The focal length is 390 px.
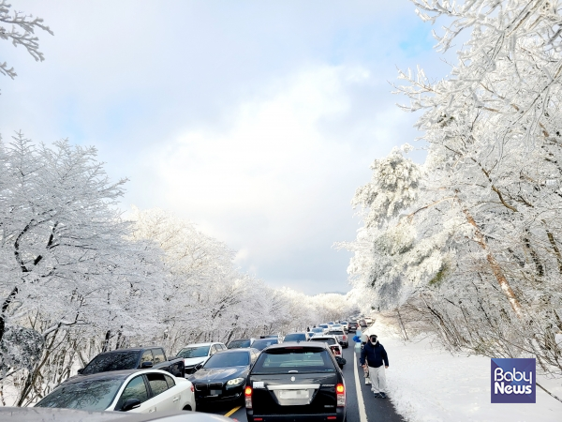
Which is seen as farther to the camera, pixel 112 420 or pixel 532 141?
pixel 532 141

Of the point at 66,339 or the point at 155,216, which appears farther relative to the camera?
the point at 155,216

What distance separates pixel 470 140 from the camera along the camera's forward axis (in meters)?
9.09

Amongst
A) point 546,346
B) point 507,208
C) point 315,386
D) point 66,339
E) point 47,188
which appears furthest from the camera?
point 66,339

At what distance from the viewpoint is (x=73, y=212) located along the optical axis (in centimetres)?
1112

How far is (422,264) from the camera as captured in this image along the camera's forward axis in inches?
713

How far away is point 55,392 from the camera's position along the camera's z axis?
6.01 metres

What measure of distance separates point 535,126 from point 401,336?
3482 centimetres

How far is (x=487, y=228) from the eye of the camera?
1073 centimetres

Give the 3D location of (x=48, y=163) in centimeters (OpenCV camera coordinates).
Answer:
(-697, -142, 1165)

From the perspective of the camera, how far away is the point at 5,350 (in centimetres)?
1098

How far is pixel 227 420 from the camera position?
99.8 inches

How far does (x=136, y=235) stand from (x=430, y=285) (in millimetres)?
20212

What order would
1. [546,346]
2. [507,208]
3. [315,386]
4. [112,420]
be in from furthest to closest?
[507,208], [546,346], [315,386], [112,420]

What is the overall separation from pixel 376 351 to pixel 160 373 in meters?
6.00

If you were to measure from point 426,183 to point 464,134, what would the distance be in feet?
10.7

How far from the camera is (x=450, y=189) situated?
10.2m

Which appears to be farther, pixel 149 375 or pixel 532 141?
pixel 149 375

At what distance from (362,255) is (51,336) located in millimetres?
16973

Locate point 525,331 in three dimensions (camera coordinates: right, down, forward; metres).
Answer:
(4.71, 2.31, 7.47)

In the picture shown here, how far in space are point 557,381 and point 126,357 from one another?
11.3m

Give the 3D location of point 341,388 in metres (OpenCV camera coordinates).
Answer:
(0.90, 2.63, 5.77)

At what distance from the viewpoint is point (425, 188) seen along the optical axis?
12.1m
